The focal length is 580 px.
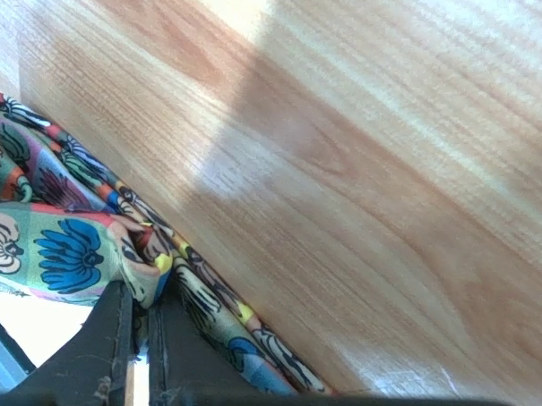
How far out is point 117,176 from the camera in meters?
0.141

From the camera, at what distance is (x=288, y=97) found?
0.094 m

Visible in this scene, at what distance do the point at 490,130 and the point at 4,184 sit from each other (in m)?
0.113

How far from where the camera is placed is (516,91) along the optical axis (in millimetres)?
73

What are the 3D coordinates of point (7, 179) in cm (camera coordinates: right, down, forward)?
(-6.7, -0.6, 13.9)

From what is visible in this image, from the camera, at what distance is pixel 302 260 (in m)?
0.111

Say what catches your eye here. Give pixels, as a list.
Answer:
- tie [27,214]

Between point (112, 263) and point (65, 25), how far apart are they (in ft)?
0.179

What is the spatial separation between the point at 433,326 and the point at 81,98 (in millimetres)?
91

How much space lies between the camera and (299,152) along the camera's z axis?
98 mm

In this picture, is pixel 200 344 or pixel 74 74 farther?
pixel 74 74

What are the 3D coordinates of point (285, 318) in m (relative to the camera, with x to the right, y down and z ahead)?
(0.003, 0.025, 0.124)

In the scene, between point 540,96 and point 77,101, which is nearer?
point 540,96

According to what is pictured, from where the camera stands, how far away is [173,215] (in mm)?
133

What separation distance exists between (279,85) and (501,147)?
33 millimetres

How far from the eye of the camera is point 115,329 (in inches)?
4.09

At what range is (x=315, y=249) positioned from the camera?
0.107 m

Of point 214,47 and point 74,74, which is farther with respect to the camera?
point 74,74
